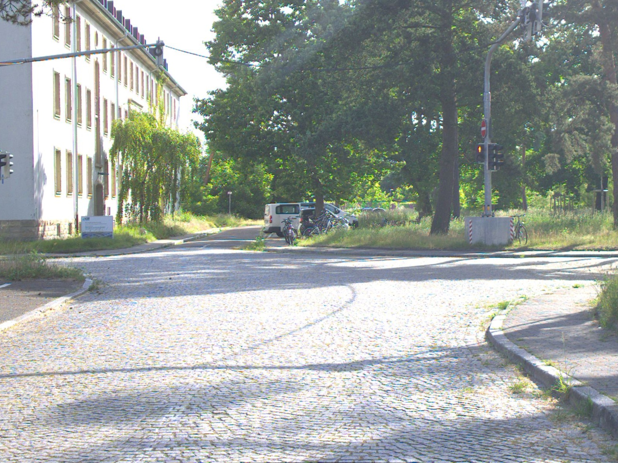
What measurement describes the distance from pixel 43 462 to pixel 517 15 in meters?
37.1

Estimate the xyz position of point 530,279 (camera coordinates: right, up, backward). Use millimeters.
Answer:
(4547, -971, -27142)

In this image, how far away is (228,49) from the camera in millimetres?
62912

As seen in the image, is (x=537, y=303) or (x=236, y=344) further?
(x=537, y=303)

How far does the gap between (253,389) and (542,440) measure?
2875mm

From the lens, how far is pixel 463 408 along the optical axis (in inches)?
399

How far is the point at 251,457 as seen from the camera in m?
8.02

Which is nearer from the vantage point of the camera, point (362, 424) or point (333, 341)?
point (362, 424)

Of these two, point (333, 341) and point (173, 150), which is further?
point (173, 150)

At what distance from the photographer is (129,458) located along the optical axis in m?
8.05

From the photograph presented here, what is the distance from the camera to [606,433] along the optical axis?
29.6 ft

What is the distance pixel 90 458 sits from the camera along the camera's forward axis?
7.94 meters

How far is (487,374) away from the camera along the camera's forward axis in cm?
1221

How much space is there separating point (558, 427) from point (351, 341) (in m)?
5.83

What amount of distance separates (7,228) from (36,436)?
46916 millimetres

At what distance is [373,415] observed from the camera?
31.8ft

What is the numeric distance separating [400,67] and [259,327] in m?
32.4

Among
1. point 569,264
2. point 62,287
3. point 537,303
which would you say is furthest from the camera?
point 569,264

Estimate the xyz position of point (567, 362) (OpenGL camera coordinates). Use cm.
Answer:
(238, -120, -1214)

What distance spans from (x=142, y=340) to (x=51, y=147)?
41.4 metres

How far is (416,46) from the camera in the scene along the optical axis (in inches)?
1841

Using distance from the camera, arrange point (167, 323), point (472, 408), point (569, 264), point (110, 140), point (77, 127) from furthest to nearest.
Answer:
point (110, 140)
point (77, 127)
point (569, 264)
point (167, 323)
point (472, 408)

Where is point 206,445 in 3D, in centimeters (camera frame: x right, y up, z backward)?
(-65, -135, -842)
